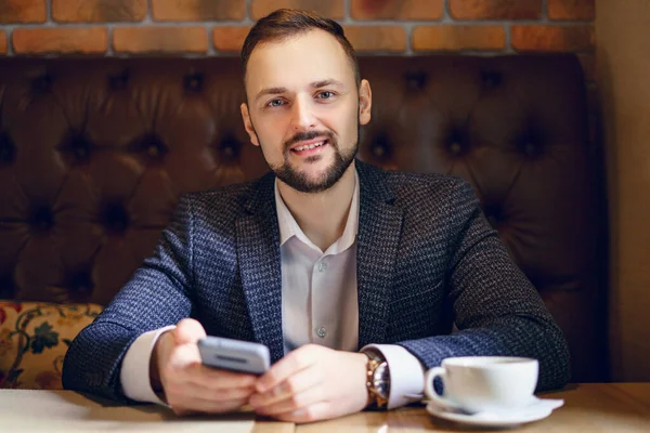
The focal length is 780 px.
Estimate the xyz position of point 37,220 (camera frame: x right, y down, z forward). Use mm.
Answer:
(-532, 7, 1436)

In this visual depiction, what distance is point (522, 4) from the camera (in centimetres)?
157

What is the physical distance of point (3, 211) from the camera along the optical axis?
1426 millimetres

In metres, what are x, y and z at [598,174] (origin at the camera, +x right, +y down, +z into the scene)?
(0.51, -0.08, 1.46)

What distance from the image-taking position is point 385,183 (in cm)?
122

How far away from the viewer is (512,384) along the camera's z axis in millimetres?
713

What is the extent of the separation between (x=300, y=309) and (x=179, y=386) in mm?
409

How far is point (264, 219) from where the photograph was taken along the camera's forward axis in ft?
3.89

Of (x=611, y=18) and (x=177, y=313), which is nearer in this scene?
(x=177, y=313)

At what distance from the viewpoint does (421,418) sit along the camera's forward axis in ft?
2.56

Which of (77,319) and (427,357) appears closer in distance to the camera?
(427,357)

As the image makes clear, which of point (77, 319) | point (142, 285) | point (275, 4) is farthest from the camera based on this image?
point (275, 4)

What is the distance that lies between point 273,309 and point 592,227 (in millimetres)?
609

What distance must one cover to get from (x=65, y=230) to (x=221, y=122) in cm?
35

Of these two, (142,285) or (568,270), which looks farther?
(568,270)

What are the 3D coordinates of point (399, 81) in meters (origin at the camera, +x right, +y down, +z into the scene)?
(0.14, -0.25, 1.42)

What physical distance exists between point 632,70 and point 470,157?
31cm

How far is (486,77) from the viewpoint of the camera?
4.65 ft

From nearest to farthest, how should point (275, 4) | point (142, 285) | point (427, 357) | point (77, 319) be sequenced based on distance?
1. point (427, 357)
2. point (142, 285)
3. point (77, 319)
4. point (275, 4)

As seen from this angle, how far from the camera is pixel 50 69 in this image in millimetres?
1459

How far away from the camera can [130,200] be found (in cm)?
142

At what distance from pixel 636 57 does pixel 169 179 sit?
32.9 inches

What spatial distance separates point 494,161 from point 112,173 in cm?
70
